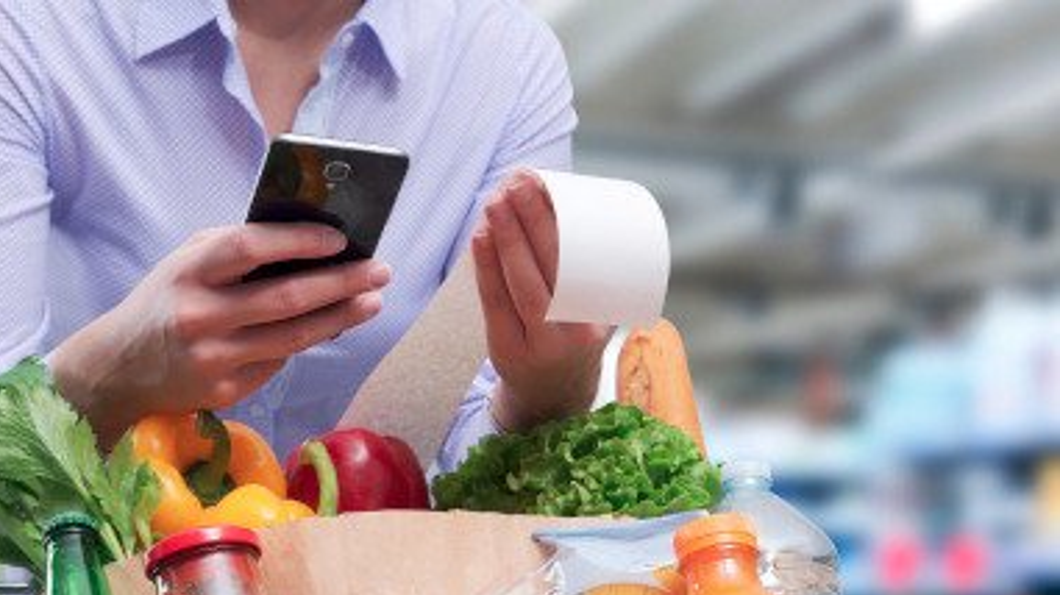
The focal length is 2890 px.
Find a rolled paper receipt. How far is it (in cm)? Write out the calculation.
Location: (580, 296)
Opposite edges: (343, 424), (657, 209)
Size in pixels = sqrt((657 - 343)^2 + (424 - 209)^2) = 381 px
Physical size ≈ 20.1 cm
Depth = focal length * physical size / size in pixels = 2890 * 20.1 / 381 = 152.5 cm
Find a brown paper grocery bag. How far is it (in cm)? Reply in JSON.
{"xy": [432, 579], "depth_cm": 149.2}
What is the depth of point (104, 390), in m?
1.620
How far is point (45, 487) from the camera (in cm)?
154.2
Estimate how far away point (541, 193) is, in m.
1.540
